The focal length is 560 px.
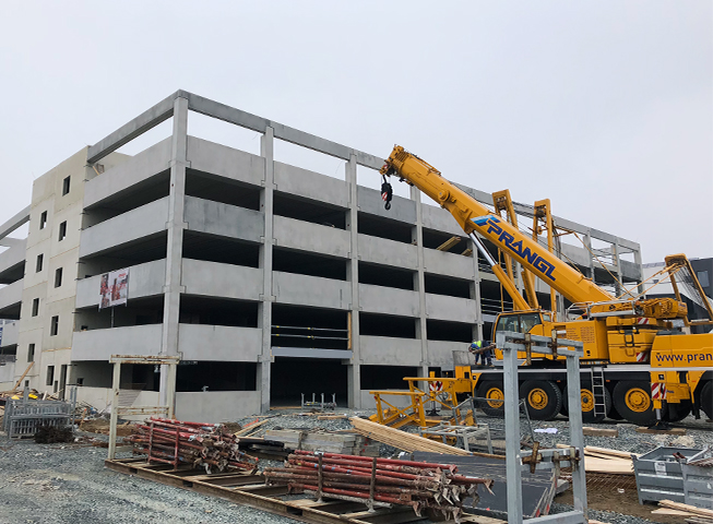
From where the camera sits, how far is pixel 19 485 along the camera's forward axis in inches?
401

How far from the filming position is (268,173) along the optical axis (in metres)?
24.0

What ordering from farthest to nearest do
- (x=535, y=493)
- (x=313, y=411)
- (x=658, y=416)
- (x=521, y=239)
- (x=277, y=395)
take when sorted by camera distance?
(x=277, y=395) → (x=313, y=411) → (x=521, y=239) → (x=658, y=416) → (x=535, y=493)

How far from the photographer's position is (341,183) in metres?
26.6

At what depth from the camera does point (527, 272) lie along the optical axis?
71.3 feet

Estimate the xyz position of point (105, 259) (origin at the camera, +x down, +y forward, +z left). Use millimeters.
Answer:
(-133, 27391, 12236)

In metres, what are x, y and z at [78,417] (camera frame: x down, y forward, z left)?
(5.98, 21.59, 10.69)

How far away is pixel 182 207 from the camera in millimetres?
21469

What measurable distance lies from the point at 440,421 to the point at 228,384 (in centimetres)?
2171

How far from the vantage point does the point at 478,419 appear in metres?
17.9

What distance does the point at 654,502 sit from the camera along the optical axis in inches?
334

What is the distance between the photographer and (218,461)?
1106 cm

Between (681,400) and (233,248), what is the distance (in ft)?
62.7

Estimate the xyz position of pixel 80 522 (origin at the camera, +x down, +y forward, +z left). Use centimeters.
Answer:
(351, 758, 373)

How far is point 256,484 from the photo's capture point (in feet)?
33.8

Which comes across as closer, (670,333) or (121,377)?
(670,333)

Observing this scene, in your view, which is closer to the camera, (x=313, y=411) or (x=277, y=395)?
(x=313, y=411)

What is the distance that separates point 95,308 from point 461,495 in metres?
23.5

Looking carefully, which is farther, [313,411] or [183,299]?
[183,299]

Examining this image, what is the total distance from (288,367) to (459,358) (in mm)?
13343

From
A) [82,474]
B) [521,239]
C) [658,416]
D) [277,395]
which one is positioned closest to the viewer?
[82,474]

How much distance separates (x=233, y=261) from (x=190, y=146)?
9.81 meters

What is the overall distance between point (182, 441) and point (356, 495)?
16.5ft
